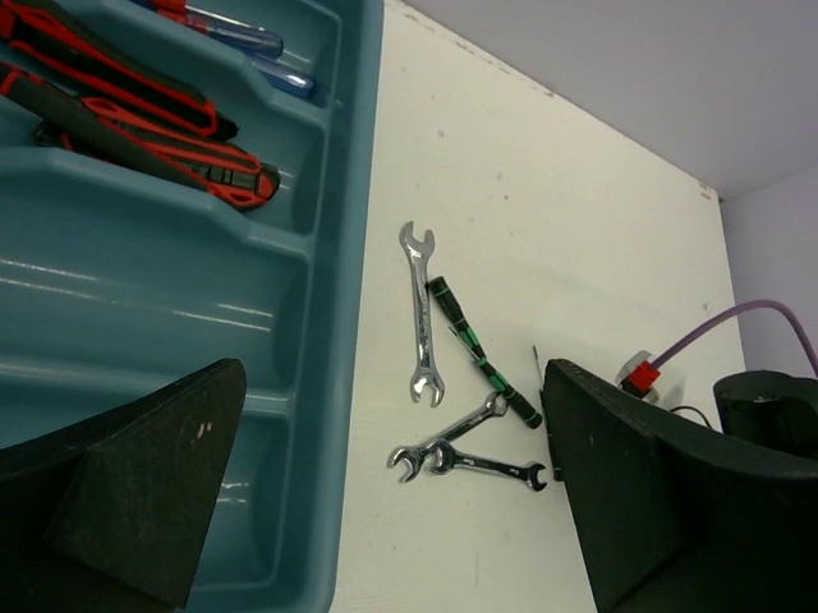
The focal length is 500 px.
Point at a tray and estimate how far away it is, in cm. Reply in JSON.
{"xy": [137, 281], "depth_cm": 34.5}
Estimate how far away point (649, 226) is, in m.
0.760
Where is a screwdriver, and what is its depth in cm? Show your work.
Pixel: (439, 287)
Opposite edges: (431, 280), (535, 428)
Apparent size = sqrt((535 - 431)^2 + (428 - 280)^2) = 181 px
Real size: about 19.0 cm
Depth = focal length * real size / apparent size = 500 * 19.0 / 181 = 52.5 cm
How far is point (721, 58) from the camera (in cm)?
64.1
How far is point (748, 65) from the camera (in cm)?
65.0
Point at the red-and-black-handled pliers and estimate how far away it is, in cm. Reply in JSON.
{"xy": [38, 28], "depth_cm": 30.5}
